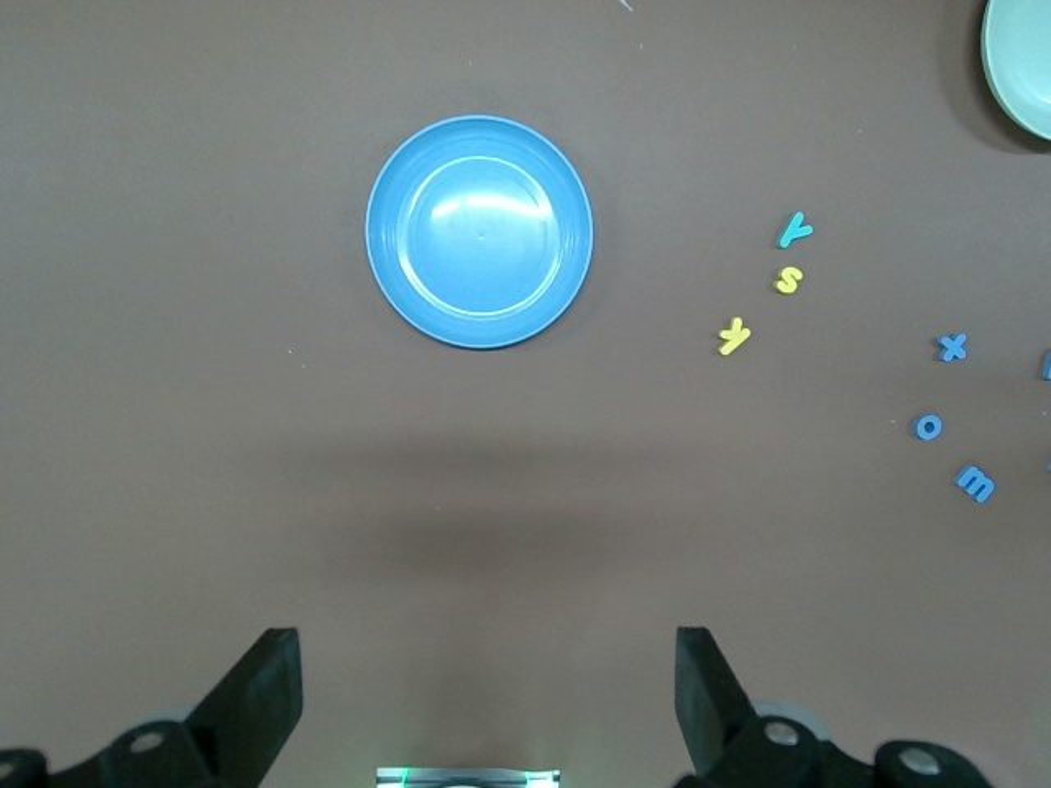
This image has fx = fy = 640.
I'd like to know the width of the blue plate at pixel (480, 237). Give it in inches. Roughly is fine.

8

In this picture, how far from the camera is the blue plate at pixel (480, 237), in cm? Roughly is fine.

57

